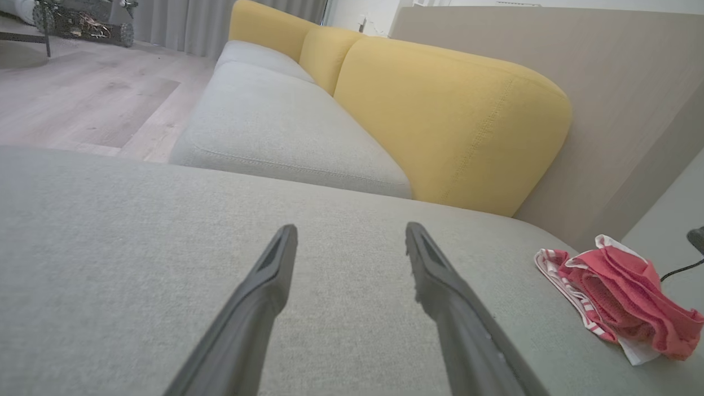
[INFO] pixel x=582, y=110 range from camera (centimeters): 71.5
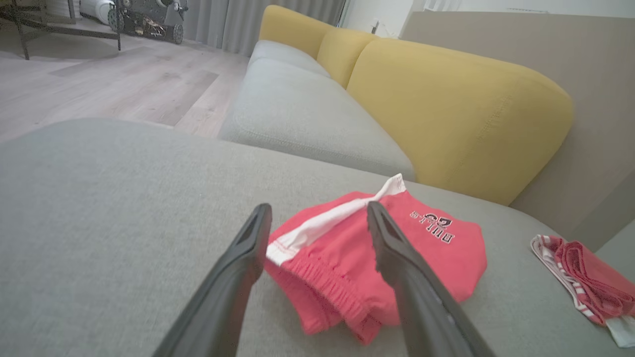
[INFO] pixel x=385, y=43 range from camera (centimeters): 124.1
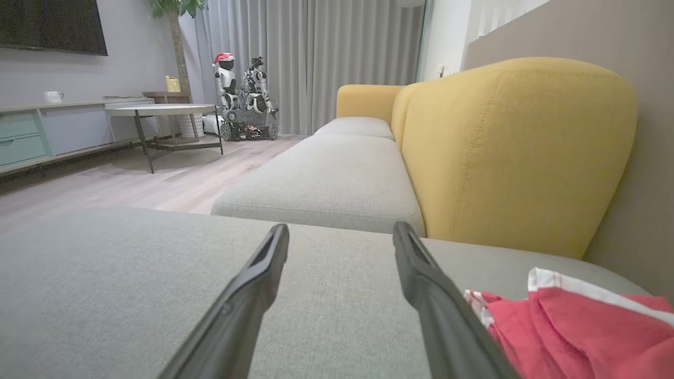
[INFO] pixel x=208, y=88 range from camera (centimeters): 358.7
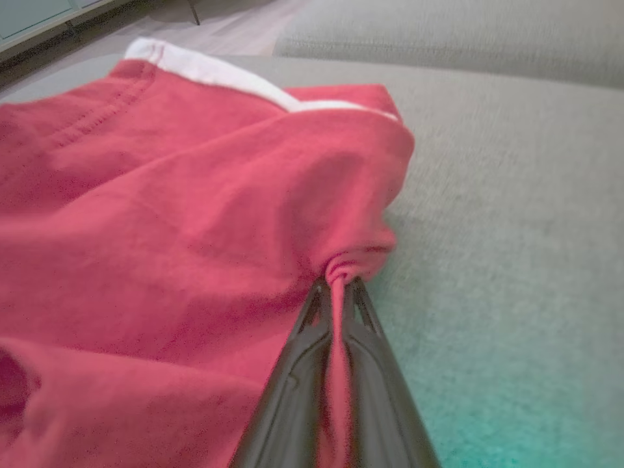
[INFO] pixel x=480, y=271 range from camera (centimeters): 11.4
